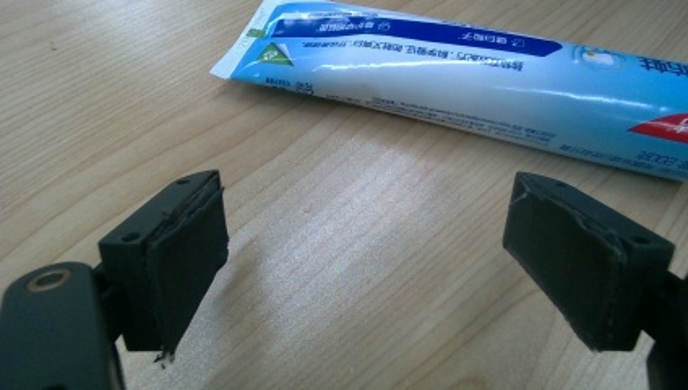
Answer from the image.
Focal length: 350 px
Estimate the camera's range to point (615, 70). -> around 11.4 centimetres
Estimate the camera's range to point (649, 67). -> around 11.3 centimetres
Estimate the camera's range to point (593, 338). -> around 6.9 centimetres
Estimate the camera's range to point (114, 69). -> around 15.1 centimetres
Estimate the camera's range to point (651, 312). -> around 6.2 centimetres
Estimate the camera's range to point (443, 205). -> around 12.9 centimetres
